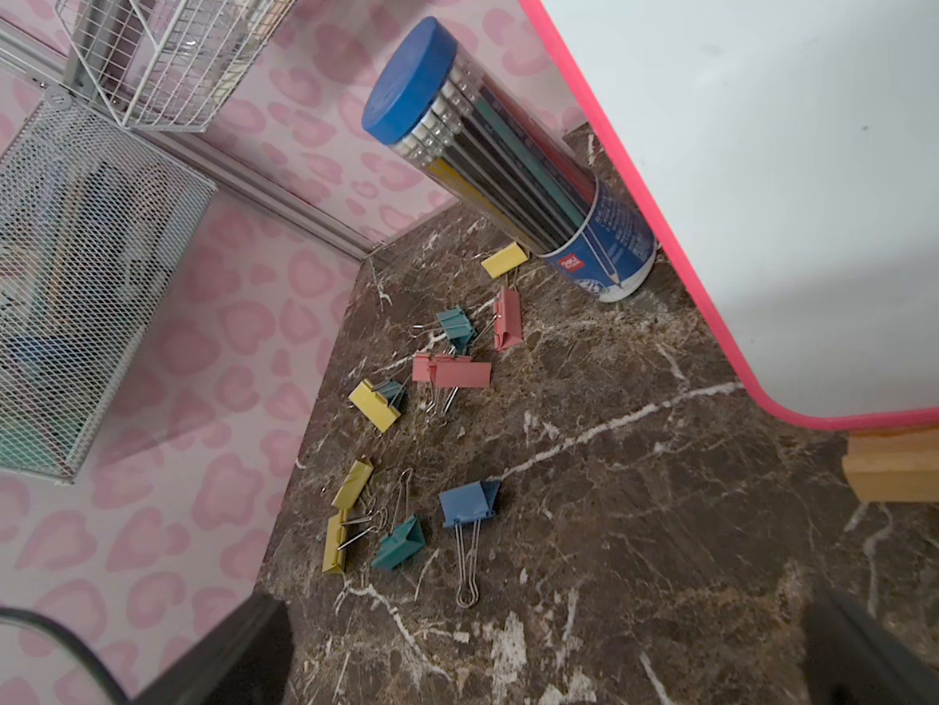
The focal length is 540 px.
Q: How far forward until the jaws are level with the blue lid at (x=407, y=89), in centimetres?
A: 22.3
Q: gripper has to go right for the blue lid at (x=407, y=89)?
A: No.
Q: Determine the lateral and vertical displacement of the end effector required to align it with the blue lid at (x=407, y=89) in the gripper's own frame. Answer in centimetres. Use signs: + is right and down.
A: -6.7, -6.4
